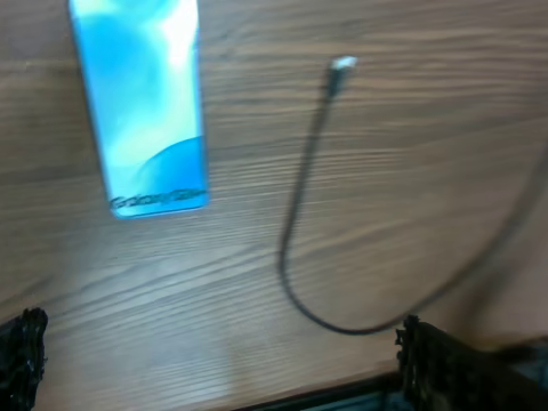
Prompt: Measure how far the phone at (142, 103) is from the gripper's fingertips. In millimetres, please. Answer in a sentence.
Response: Measured from the fingertips, the phone at (142, 103) is 198 mm away.

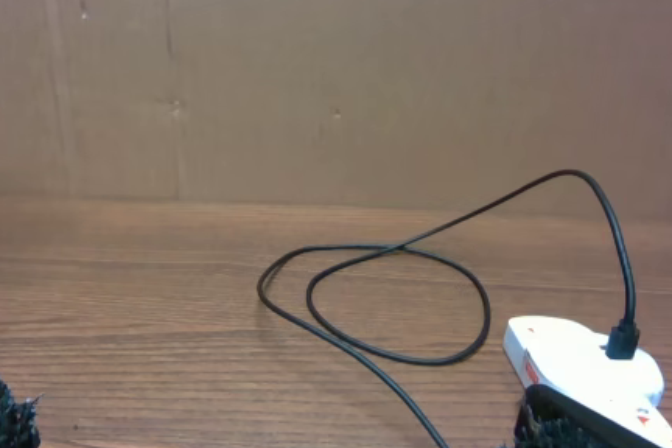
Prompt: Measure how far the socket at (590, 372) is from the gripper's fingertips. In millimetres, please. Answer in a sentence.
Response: Measured from the fingertips, the socket at (590, 372) is 299 mm away.

